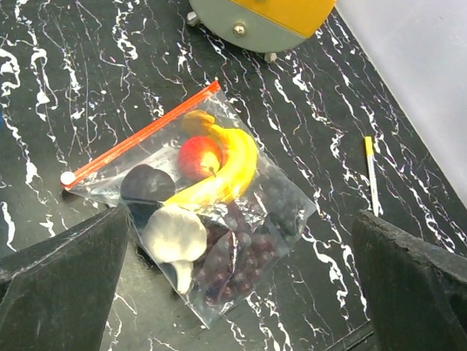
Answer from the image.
Q: How far are the fingers' ends from the orange-red zipper, in centimetres? Digits only.
A: 38.0
Q: Is the bag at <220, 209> further left than the gripper is?
A: Yes.
Q: Give the lateral move that would center the gripper on the dark fruit at <148, 184>. Report lengths in centimetres. Digits only. Positive means right.
A: -11.3
